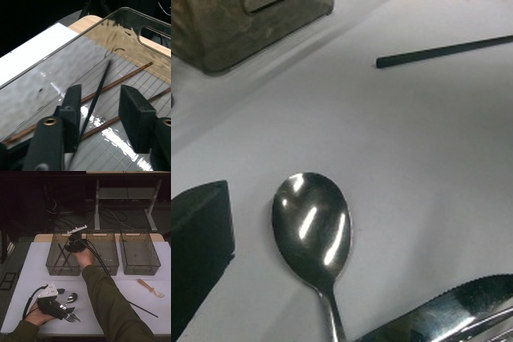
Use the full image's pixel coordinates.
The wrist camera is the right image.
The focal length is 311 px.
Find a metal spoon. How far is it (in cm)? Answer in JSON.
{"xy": [312, 226], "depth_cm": 13.7}
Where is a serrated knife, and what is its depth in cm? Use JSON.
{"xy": [456, 303], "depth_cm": 12.8}
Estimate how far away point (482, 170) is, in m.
0.18
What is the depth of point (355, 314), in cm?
12.4
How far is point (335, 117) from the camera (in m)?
0.20
